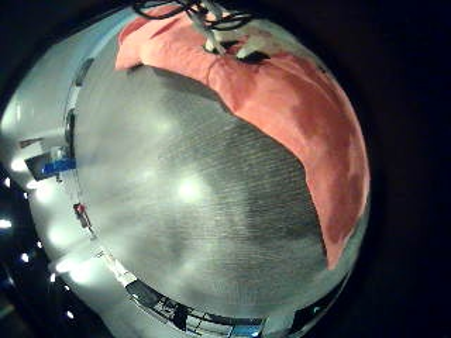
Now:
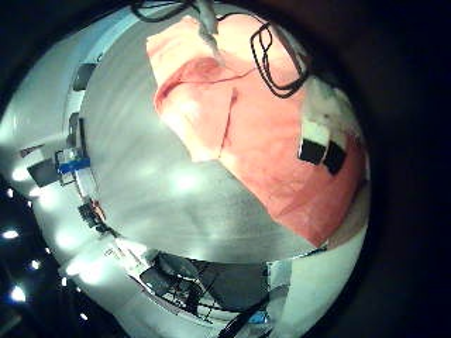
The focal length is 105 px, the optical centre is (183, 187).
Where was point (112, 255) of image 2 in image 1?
[102, 258]
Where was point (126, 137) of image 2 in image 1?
[94, 137]
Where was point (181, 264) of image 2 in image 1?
hidden
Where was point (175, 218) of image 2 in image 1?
[147, 260]
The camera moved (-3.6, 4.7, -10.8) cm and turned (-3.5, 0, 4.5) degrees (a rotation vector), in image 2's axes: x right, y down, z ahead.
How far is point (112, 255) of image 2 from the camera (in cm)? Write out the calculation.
Match in image 1: (102, 258)
Lens distortion: too large to triangulate
Estimated depth: about 306.0 cm
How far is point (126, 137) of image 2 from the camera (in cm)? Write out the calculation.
Match in image 1: (94, 137)
Lens distortion: too large to triangulate
Estimated depth: about 28.3 cm
